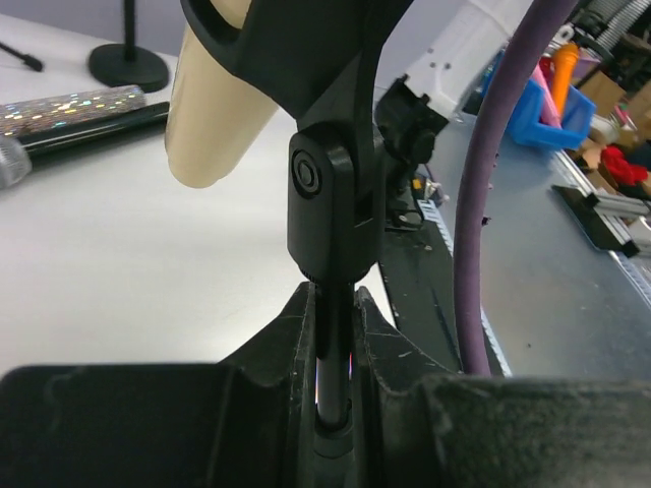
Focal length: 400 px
Give me the depth of the surface at (x=328, y=125). (in centimetres)

8.7

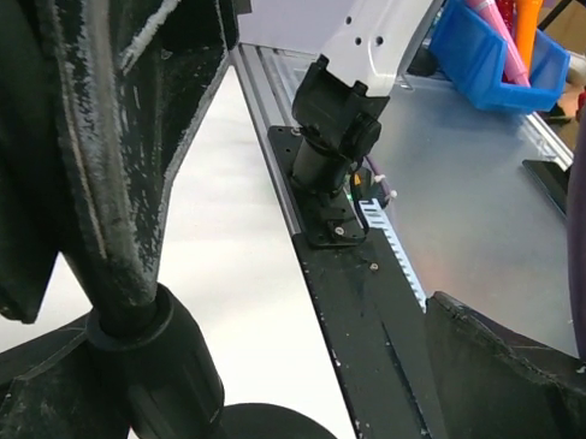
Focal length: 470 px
Give me the depth of the surface at (x=267, y=214). (in centimetres)

51.4

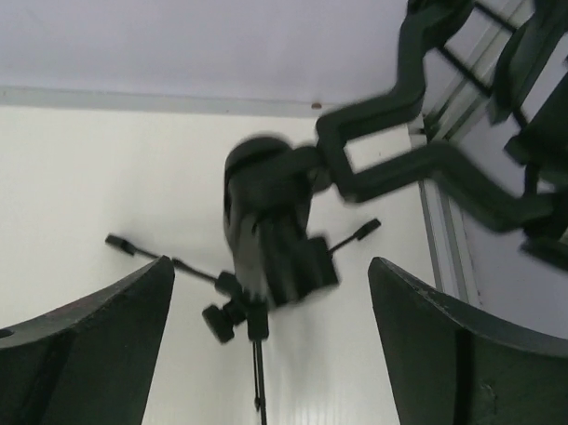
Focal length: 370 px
Give me the depth of the surface at (x=371, y=50). (in centimetres)

29.0

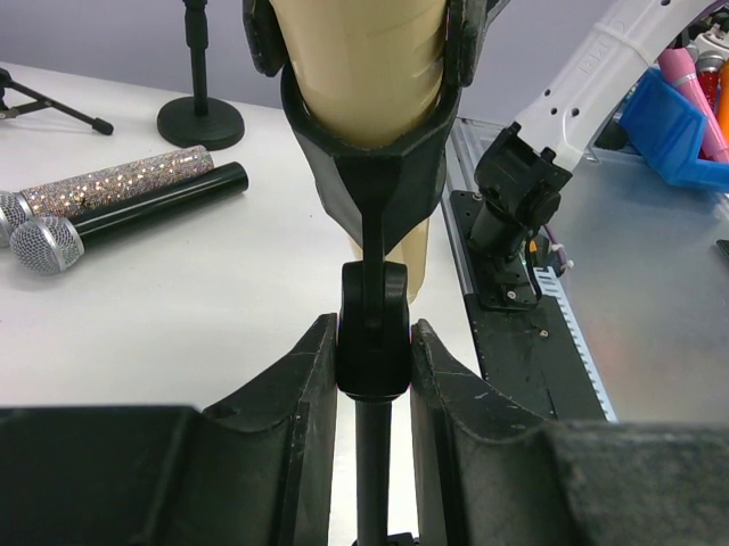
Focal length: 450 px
Give me the depth of the surface at (x=459, y=214). (in centimetres)

57.3

